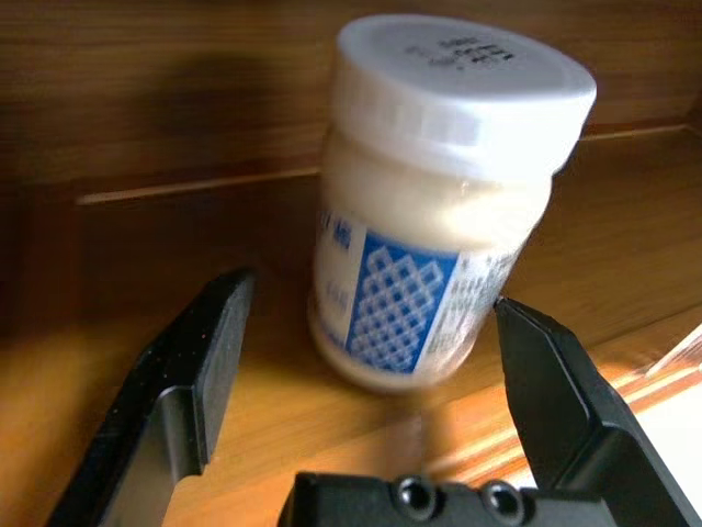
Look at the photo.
Camera distance of pixel column 417, row 468?
Answer:
Around 118mm.
Camera distance of the short white plastic jar located at column 439, row 198?
Answer:
Around 87mm.
Camera distance of pixel column 433, row 43?
Answer:
Around 97mm.
